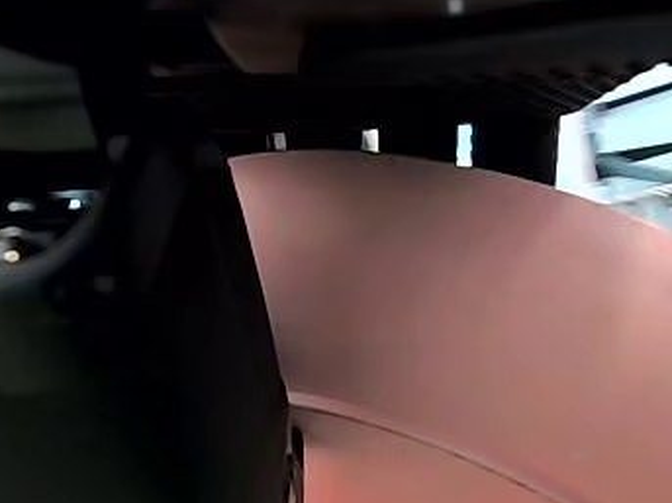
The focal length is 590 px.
Prompt: In this image, which is closer: the pink plate at pixel x=576, y=390 or pixel x=339, y=177?
Response: the pink plate at pixel x=576, y=390

Prompt: From this vantage point, how far off is pixel x=243, y=190 (cm)?
Response: ~9.4cm

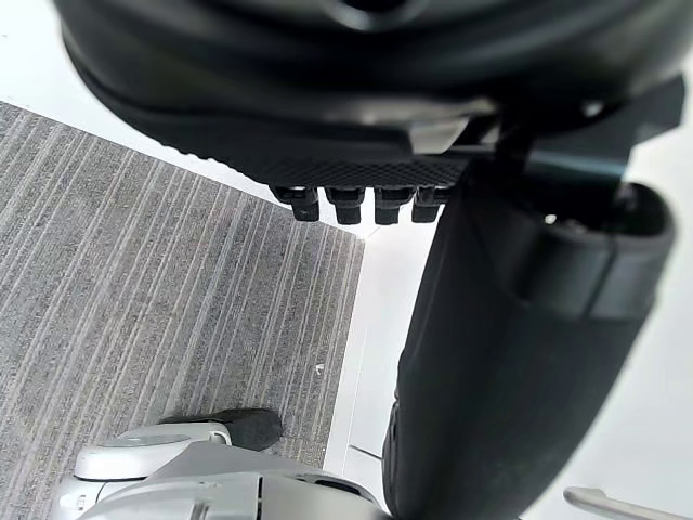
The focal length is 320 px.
Prompt: In this image, which is closer: pixel x=388, y=488 or pixel x=297, y=444?
Response: pixel x=388, y=488

Prompt: From this vantage point, how far off is the grey striped floor at pixel x=129, y=282 (cm)?
Response: ~56.1cm

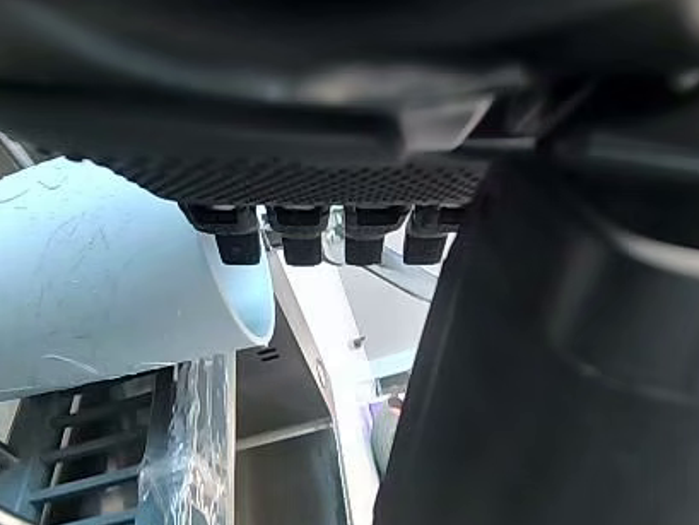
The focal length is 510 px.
Prompt: In this image, which is closer: pixel x=643, y=147 or the cup at pixel x=45, y=303?
Response: pixel x=643, y=147

Prompt: From this vantage point, how far off is pixel x=469, y=522 (cm)?
Response: ~5.8cm

